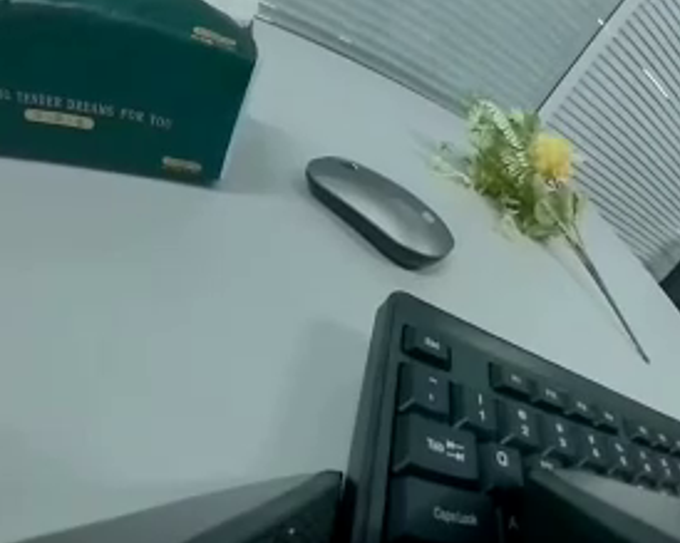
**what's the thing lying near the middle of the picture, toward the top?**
it's a computer mouse.

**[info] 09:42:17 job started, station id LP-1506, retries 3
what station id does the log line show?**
LP-1506

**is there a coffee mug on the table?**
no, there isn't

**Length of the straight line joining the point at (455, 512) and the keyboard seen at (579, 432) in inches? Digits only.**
2.1

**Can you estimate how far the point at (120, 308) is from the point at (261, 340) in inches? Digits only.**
2.2

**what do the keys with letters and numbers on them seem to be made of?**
they look like they're made of black plastic.

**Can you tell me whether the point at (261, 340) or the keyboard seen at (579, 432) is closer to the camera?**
keyboard seen at (579, 432)

